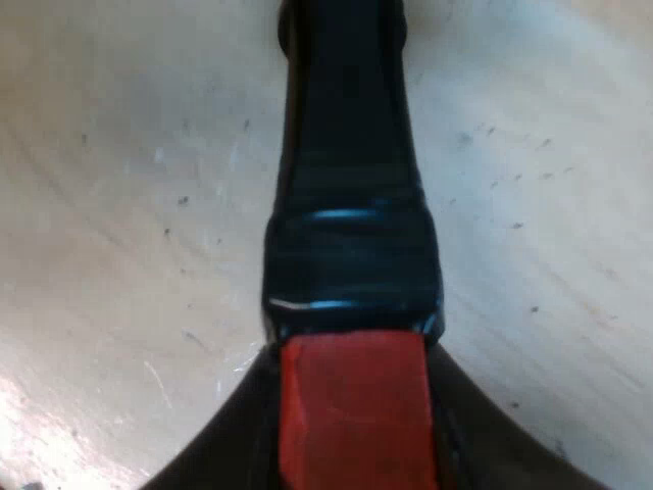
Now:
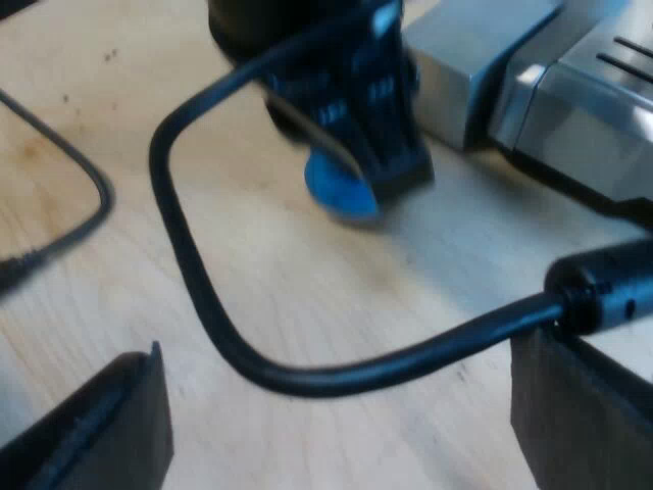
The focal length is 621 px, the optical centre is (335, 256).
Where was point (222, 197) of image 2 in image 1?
out of view
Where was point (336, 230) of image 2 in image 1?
out of view
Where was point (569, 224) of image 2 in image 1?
out of view
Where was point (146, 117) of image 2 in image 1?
out of view
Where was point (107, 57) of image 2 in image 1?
out of view
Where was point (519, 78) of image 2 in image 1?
out of view
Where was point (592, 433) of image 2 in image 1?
on the gripper
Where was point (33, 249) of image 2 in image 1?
out of view
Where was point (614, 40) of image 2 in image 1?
out of view
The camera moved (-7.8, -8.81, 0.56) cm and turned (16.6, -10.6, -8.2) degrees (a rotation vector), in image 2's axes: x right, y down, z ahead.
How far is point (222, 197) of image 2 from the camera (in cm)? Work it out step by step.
Match in image 1: out of view, so can't triangulate
Depth ≈ 34.0 cm
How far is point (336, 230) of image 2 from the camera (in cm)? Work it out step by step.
Match in image 1: out of view, so can't triangulate
Depth ≈ 32.0 cm
